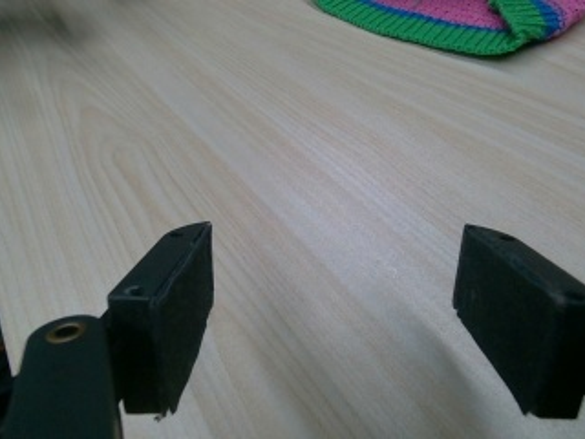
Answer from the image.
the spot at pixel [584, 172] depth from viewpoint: 14.1 centimeters
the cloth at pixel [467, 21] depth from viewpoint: 20.2 centimeters
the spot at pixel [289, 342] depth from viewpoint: 12.6 centimeters
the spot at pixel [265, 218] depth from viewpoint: 15.7 centimeters
